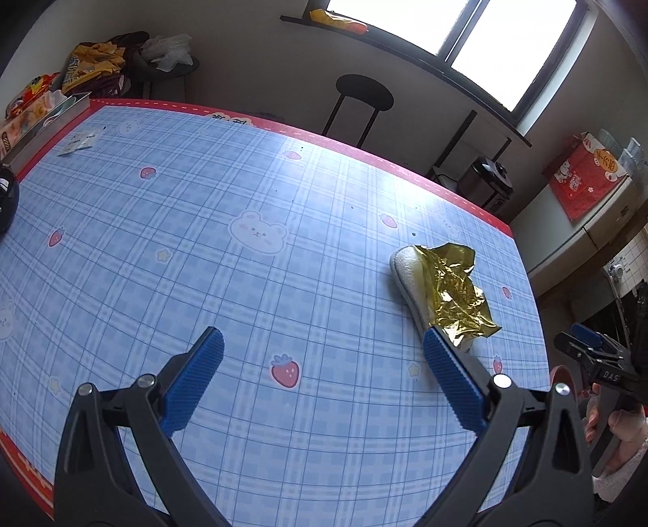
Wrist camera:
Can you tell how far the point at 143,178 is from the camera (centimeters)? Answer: 25.4 cm
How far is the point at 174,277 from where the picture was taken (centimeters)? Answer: 20.8 cm
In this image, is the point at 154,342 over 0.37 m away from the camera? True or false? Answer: False
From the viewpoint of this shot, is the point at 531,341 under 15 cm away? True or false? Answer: False
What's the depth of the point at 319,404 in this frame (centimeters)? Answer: 18.9 cm
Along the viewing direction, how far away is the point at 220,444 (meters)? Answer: 0.144 m
